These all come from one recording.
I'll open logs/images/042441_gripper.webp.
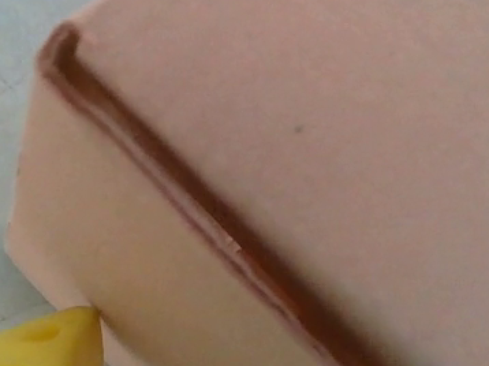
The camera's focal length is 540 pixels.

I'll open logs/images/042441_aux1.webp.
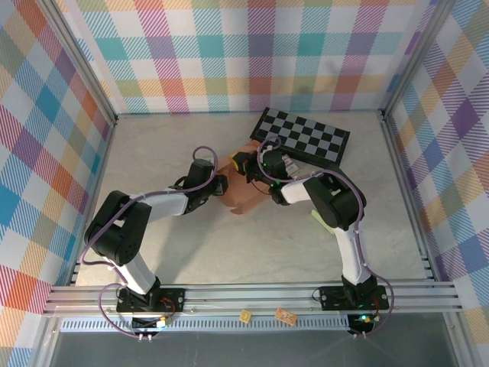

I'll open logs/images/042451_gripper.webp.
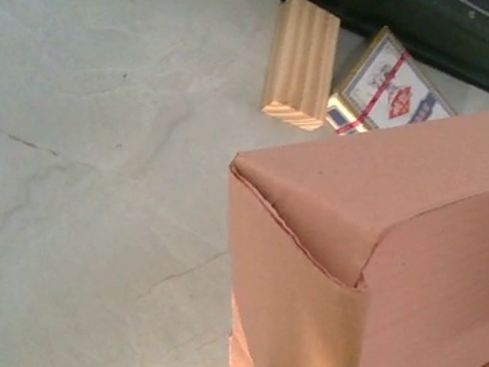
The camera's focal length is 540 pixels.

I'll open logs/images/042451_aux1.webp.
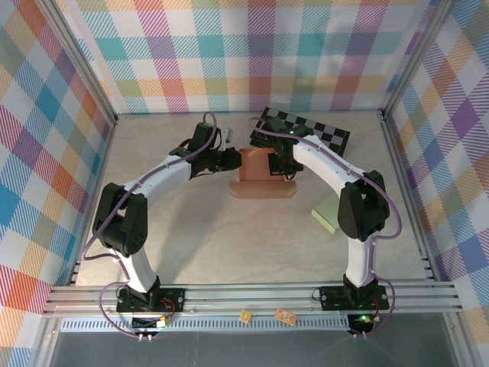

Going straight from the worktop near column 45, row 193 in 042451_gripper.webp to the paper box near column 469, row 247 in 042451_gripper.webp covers 15 centimetres.
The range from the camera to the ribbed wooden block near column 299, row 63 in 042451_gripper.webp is 26 centimetres.
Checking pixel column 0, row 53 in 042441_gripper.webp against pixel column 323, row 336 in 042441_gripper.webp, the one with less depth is pixel column 323, row 336 in 042441_gripper.webp.
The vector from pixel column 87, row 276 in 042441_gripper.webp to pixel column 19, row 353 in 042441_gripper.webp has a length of 2 centimetres.
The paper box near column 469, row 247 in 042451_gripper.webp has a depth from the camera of 15 centimetres.
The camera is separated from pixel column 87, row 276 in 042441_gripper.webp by 9 centimetres.
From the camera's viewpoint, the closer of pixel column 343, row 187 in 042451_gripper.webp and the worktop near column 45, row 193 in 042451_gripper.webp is pixel column 343, row 187 in 042451_gripper.webp.
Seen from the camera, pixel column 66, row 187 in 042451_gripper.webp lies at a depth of 21 centimetres.
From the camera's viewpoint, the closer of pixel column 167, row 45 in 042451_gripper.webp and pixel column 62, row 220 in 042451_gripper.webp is pixel column 62, row 220 in 042451_gripper.webp.
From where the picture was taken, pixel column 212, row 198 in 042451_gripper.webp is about 24 centimetres away.
